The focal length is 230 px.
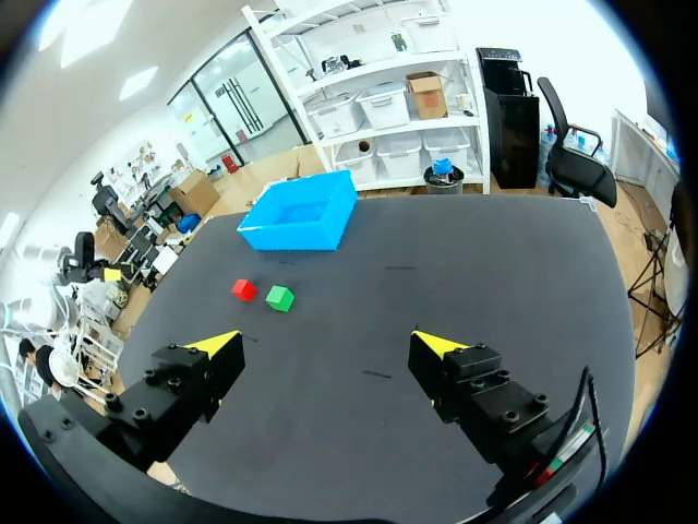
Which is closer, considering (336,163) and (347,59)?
(347,59)

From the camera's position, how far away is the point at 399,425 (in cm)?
19.3

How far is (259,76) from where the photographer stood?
2657 millimetres

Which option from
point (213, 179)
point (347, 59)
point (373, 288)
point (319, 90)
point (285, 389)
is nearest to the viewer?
point (285, 389)

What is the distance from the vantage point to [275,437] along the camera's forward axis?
0.223m

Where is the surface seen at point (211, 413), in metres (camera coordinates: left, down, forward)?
(0.049, 0.062, 0.064)

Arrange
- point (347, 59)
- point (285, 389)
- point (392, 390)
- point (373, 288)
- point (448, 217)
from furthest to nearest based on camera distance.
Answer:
point (347, 59) > point (448, 217) > point (373, 288) > point (285, 389) > point (392, 390)

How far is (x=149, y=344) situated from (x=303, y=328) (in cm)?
48.8

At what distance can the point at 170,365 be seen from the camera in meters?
0.058

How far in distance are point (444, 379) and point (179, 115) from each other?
5.547m

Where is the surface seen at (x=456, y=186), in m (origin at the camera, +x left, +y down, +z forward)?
(-0.691, -0.397, 1.159)

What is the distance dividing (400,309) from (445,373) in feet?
0.751

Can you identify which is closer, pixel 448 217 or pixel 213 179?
pixel 448 217

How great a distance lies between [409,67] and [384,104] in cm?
53.3

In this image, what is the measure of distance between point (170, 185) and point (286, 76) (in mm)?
3219

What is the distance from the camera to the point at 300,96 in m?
1.350

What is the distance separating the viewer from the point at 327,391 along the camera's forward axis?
25.1 cm

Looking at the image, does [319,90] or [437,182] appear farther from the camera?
[319,90]

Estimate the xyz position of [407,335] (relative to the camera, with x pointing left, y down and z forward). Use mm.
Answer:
(-88, 100, 265)

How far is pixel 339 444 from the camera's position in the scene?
0.649 feet

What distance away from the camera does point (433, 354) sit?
8.3 cm

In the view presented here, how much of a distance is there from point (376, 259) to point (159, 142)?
529.7 cm

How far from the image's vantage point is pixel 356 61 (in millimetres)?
1152
